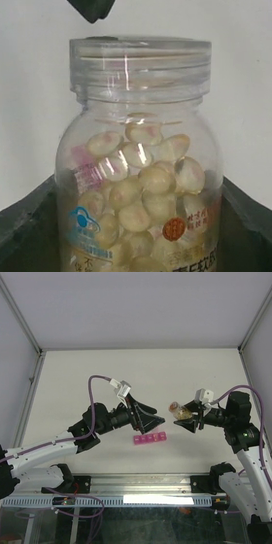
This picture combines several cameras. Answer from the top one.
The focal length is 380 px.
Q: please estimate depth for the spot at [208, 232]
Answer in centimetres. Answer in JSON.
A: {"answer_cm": 10.1}
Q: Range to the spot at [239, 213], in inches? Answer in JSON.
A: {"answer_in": 3.8}
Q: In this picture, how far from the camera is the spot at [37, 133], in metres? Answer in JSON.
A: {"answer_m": 0.426}
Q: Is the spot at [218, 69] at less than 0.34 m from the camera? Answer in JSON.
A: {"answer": false}
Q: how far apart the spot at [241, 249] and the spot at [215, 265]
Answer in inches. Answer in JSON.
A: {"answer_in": 0.9}
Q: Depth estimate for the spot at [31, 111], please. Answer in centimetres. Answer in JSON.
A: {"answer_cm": 44.0}
